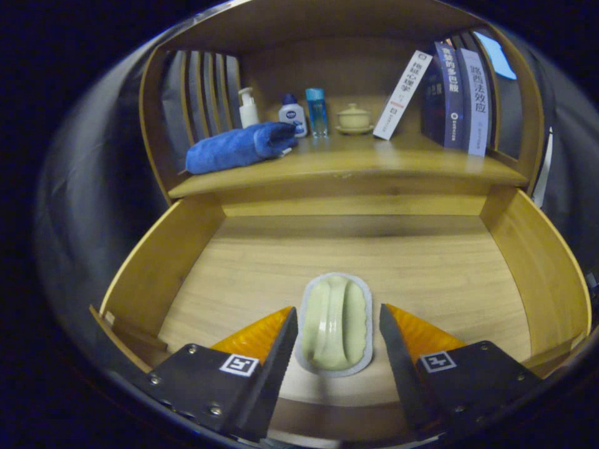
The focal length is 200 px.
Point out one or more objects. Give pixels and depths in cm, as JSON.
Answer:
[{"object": "blue bottle", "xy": [316, 111], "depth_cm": 38.2}, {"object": "countertop", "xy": [348, 165], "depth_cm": 22.1}, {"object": "rolled blue towel", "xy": [241, 147], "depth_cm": 26.5}, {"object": "small white bottle", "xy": [292, 117], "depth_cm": 41.0}, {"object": "saucer", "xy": [354, 131], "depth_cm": 38.3}, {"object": "white pump bottle", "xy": [248, 109], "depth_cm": 39.8}]

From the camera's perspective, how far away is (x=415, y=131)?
407 millimetres

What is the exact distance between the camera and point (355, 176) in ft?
0.679

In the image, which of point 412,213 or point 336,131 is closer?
point 412,213

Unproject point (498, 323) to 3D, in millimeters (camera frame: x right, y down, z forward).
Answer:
(214, 129, 116)

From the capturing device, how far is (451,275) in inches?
7.61

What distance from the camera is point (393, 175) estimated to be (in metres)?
0.197

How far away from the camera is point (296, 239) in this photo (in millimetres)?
308

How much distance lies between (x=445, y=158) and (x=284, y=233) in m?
0.279

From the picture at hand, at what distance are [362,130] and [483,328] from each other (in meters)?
0.450

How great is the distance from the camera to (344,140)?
1.177ft

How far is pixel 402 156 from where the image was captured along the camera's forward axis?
234mm

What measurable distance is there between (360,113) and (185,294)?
48.5 cm

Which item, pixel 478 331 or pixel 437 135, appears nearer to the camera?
pixel 478 331

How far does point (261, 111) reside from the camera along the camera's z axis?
47.4 cm

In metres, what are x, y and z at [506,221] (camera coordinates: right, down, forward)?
(0.288, -0.011, 0.176)

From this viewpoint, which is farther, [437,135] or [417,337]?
[437,135]

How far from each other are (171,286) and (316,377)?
24.6 centimetres
